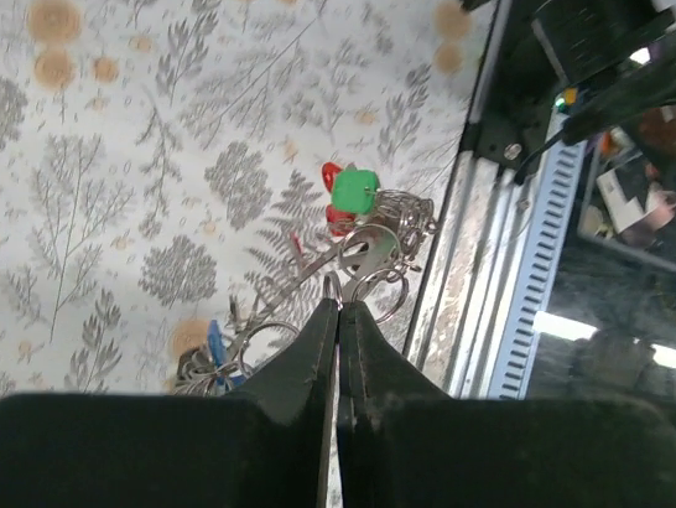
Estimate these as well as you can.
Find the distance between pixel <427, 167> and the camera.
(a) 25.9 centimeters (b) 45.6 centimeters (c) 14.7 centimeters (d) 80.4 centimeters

b

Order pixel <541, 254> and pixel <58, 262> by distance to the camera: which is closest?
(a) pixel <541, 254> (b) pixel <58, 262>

b

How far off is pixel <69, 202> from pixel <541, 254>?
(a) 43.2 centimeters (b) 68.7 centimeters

a

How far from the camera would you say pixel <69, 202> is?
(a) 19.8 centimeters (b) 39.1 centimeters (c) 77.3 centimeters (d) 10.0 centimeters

b

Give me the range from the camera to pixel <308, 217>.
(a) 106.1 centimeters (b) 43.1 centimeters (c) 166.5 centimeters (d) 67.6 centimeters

b

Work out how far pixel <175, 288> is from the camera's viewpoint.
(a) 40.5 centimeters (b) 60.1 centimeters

a

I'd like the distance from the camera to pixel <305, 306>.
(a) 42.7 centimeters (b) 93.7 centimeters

a

